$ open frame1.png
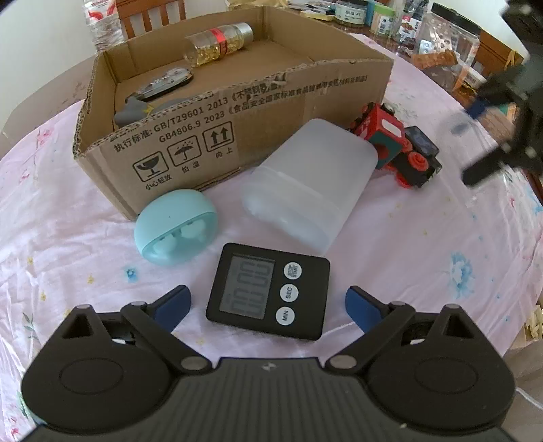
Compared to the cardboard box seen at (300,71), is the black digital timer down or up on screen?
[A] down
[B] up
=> A
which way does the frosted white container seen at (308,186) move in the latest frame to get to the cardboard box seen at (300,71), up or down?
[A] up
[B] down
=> A
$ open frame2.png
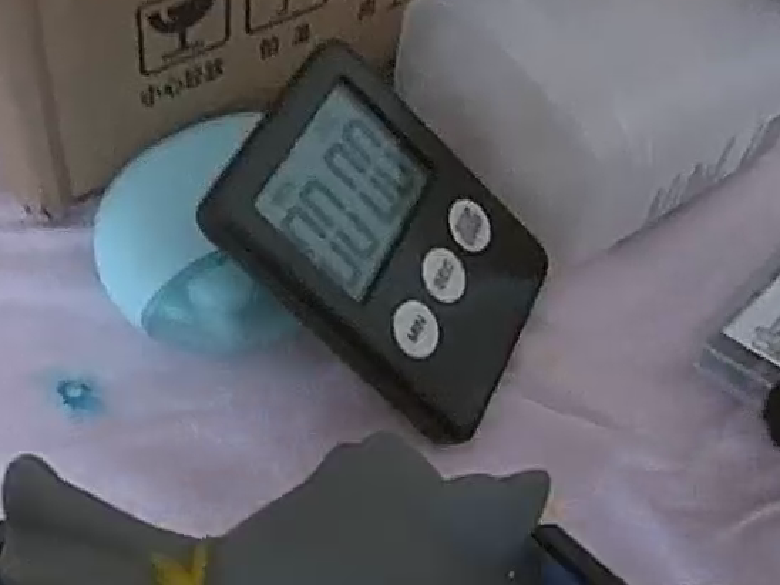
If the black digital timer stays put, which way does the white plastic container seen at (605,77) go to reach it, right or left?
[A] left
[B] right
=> A
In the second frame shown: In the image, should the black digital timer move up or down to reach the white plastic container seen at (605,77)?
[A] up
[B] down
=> A
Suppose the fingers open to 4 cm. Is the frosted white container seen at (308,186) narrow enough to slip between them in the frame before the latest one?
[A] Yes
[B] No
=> B
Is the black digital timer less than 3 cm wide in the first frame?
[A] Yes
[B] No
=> B
